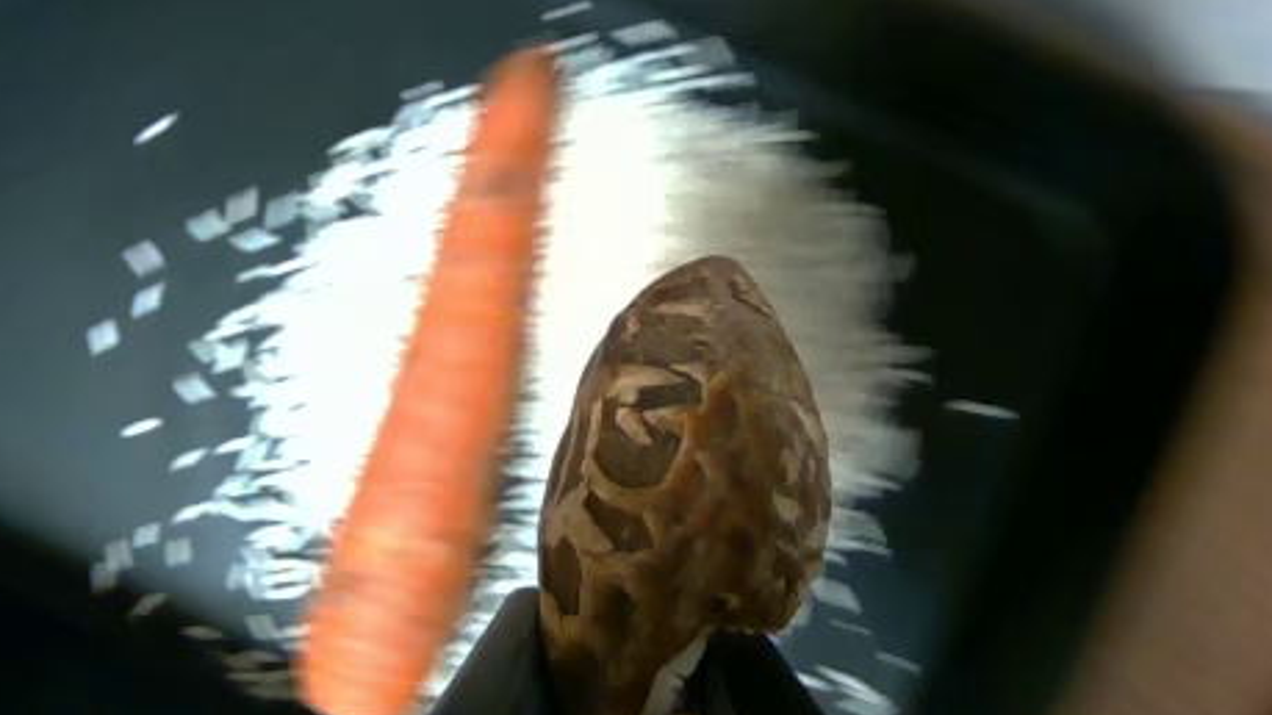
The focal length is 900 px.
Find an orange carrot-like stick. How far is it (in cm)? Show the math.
Pixel: (389, 605)
Endpoints: (401, 373), (512, 410)
Span in the image = √((512 - 401)² + (410 - 373)²) = 117 px
True span ≈ 2.2 cm
Distance = focal length × true span / span in the image = 900 × 2.2 / 117 = 16.9 cm
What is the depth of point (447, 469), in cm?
16.5
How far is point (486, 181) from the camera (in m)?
0.174
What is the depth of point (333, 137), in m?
0.192
